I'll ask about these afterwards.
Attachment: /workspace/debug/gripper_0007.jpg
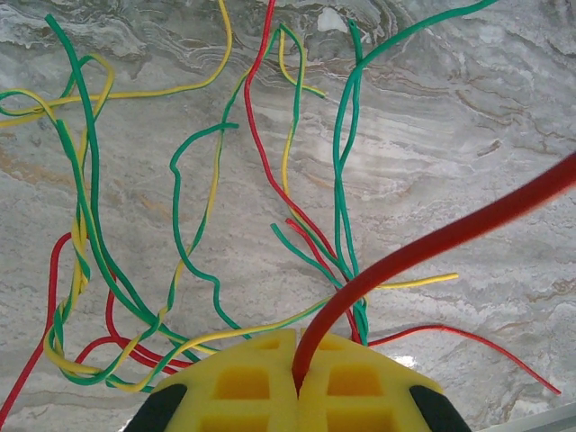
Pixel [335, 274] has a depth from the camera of 225 mm.
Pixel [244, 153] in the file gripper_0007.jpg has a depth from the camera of 217 mm.
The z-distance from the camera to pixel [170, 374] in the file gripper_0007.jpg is 198 mm.
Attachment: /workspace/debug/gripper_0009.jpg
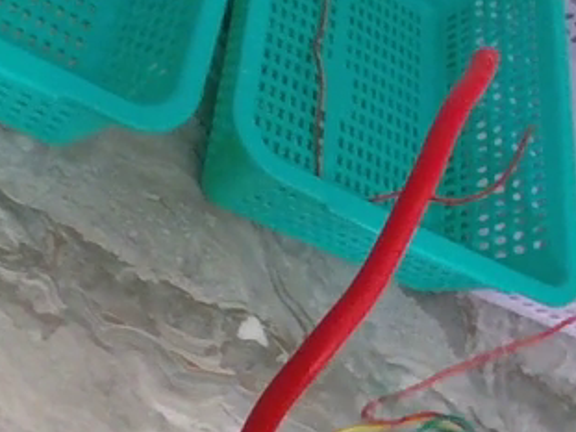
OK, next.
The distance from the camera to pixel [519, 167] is 549 mm.
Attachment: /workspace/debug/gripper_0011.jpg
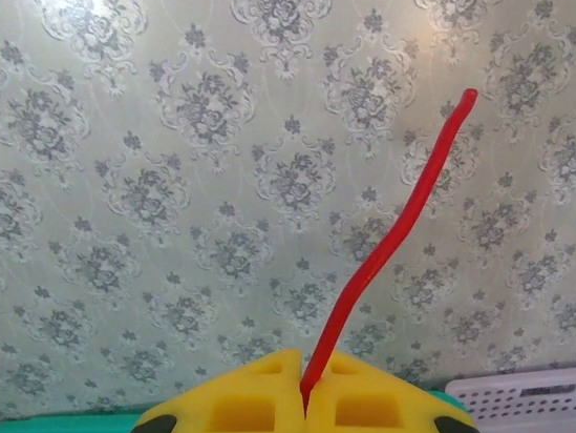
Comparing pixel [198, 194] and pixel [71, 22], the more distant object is pixel [198, 194].
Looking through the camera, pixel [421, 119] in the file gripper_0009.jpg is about 622 mm away.
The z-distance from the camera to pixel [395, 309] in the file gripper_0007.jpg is 233 mm.
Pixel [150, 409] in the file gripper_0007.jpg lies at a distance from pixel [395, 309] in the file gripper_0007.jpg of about 201 mm.
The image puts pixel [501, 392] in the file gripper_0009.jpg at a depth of 566 mm.
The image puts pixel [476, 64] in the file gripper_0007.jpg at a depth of 266 mm.
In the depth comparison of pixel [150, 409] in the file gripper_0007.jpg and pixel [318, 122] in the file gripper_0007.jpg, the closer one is pixel [150, 409] in the file gripper_0007.jpg.
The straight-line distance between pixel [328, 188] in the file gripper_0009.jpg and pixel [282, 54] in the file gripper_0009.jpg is 200 mm.
